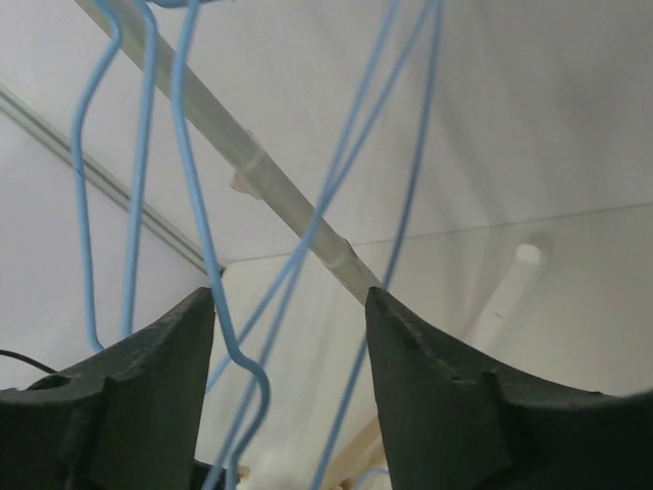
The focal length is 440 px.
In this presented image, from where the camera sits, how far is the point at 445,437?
2.98 inches

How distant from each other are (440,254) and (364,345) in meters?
0.162

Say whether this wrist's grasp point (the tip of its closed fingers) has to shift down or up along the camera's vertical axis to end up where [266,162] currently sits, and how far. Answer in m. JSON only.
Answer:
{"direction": "up", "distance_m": 0.068}

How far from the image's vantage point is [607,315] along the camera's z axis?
0.444 meters

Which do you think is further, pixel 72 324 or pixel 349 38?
pixel 72 324

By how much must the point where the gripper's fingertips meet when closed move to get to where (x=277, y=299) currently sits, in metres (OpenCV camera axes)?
(-0.076, 0.079, 0.623)

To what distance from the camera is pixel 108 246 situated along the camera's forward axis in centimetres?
83.1

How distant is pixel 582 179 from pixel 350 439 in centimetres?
39.1

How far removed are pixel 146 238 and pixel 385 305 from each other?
86.0 centimetres

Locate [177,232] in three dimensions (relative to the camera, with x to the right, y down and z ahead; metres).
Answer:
(-0.318, -0.027, 0.915)

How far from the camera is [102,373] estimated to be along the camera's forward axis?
75 mm

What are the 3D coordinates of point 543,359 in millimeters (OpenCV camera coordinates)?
(215, 115, 452)

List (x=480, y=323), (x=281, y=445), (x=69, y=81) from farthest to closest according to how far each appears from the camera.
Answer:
1. (x=69, y=81)
2. (x=281, y=445)
3. (x=480, y=323)

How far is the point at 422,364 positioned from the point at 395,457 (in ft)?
0.123

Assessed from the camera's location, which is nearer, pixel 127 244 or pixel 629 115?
pixel 629 115

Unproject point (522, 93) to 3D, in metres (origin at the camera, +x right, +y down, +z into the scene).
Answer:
(0.187, -0.145, 0.432)

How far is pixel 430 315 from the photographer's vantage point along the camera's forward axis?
1.853 ft

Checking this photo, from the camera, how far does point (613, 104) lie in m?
0.415

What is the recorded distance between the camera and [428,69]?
17.37 inches

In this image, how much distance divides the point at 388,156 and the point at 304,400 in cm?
34.2

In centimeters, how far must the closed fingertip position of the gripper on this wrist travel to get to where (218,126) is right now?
14.1

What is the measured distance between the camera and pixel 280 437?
58.4 centimetres

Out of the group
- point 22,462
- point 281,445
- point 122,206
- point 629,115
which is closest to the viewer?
point 22,462

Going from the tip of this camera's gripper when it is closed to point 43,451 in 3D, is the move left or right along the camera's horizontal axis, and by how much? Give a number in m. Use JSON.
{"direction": "left", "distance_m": 0.021}

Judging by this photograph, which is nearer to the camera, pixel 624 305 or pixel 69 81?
pixel 624 305

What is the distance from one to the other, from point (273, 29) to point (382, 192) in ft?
0.838

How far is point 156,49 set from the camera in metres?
0.219
